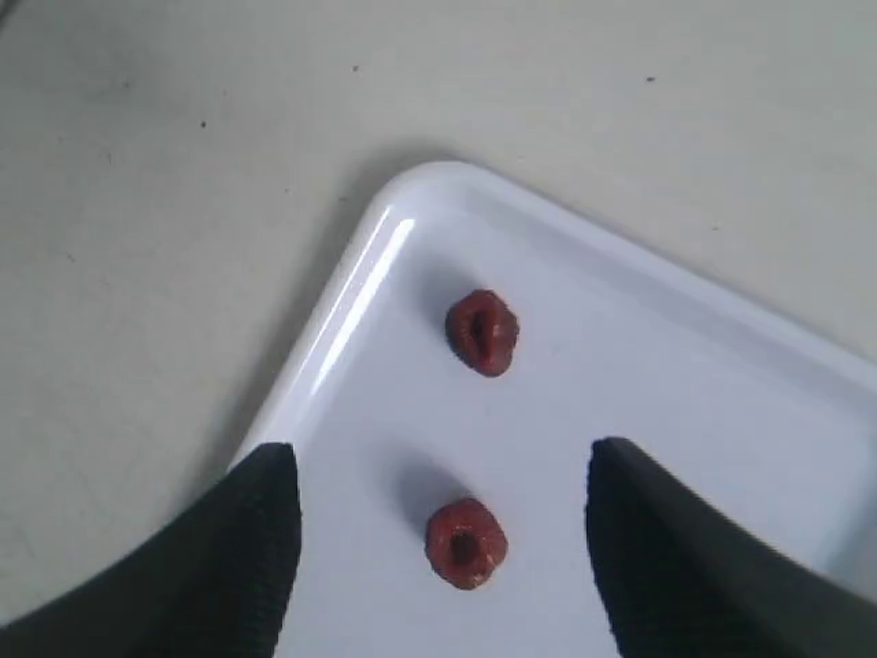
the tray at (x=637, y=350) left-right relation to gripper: right
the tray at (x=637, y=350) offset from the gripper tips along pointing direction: 3.9 in
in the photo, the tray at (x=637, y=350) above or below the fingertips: above
